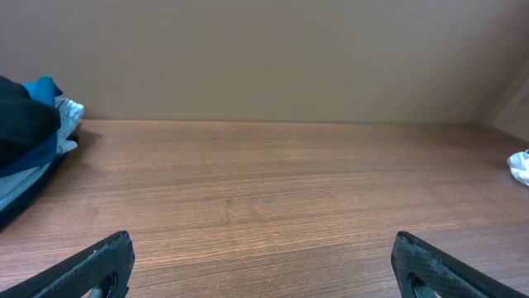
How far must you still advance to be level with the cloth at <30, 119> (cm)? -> 23.4 centimeters.
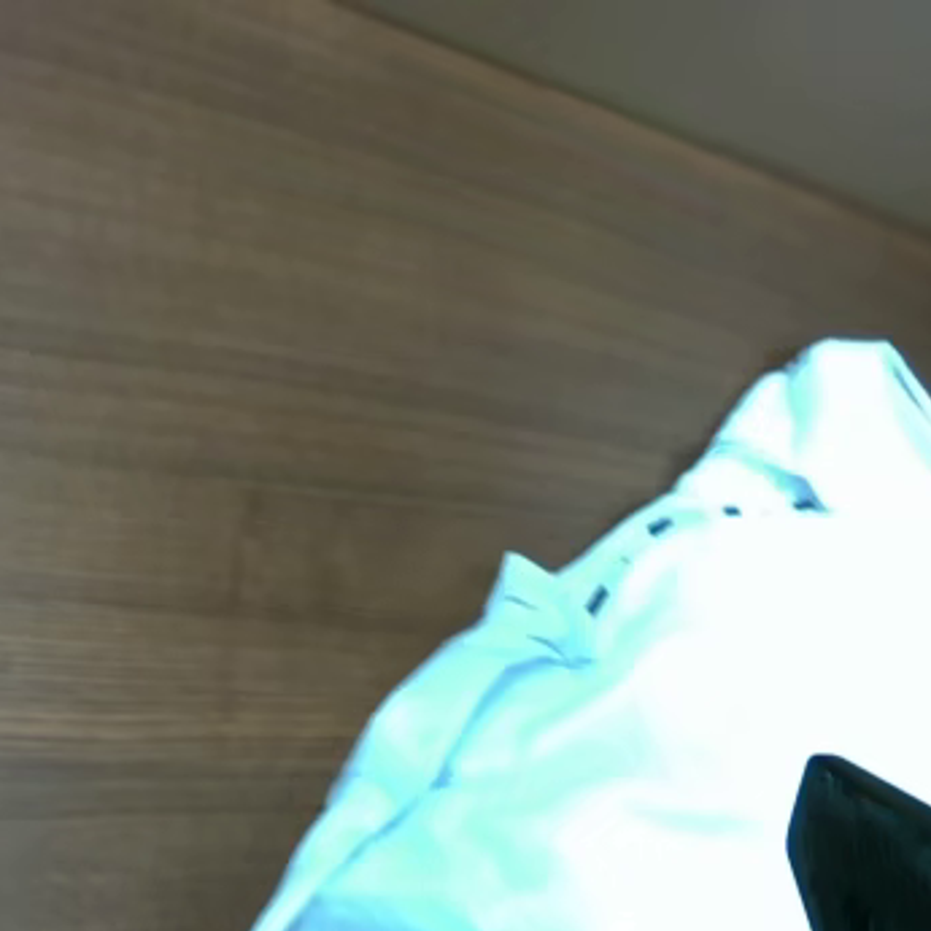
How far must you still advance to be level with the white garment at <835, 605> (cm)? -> 30.7 centimeters.
